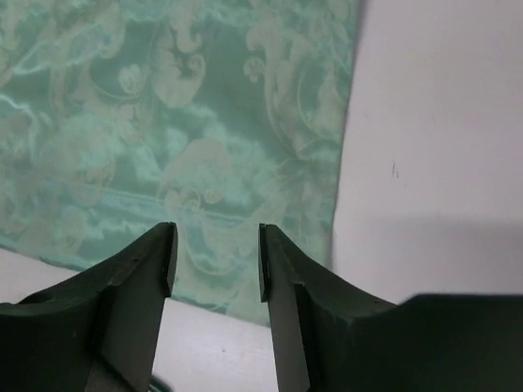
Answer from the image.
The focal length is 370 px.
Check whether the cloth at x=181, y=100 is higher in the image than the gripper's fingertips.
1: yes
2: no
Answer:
1
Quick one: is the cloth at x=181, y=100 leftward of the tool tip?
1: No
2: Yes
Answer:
2
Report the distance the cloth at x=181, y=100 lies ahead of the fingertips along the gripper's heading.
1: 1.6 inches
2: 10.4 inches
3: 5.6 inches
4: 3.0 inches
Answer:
2
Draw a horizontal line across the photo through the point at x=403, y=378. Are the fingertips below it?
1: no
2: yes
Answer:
1
